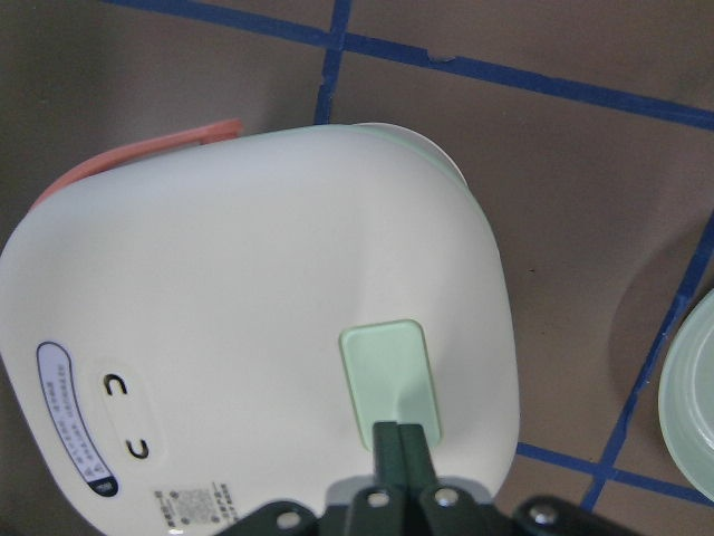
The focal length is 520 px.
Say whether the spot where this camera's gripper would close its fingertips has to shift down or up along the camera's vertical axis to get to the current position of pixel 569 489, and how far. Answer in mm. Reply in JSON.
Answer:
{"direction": "down", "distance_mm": 103}

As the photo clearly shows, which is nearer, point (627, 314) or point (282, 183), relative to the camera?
point (282, 183)

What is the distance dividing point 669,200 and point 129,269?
294 mm

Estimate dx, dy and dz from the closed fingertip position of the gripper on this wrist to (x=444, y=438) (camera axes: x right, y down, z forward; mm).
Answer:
(15, -4, 6)

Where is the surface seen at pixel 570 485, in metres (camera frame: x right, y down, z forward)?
(0.150, 0.160, 0.372)

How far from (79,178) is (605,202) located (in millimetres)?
278

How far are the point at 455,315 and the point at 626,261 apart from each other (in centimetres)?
21.2

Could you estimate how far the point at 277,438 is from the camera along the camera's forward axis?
6.73 inches

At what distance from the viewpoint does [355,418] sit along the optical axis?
0.542ft

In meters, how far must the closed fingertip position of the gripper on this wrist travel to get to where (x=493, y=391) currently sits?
0.037

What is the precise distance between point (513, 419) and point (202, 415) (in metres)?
0.105

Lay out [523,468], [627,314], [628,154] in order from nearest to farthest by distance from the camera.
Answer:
[628,154]
[627,314]
[523,468]

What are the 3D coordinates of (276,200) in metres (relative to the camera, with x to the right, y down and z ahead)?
(-0.026, -0.019, 0.153)

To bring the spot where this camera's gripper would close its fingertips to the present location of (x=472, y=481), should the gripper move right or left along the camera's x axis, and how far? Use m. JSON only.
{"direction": "right", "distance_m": 0.026}

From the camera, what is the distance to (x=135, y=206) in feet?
0.528

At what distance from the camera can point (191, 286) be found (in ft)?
0.523

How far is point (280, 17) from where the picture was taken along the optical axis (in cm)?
30.7

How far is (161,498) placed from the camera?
0.611ft

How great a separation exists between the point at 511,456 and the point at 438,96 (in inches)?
8.24

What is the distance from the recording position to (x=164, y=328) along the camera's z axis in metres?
0.165

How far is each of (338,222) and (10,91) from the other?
323 millimetres

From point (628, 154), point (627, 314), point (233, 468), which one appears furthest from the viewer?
point (627, 314)

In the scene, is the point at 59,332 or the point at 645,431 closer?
the point at 59,332

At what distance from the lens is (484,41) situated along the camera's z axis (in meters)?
0.294

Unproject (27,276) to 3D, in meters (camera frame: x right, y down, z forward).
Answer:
(-0.111, 0.004, 0.170)

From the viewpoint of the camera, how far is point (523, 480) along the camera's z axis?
1.238 ft

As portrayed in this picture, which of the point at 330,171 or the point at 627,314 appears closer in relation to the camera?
the point at 330,171
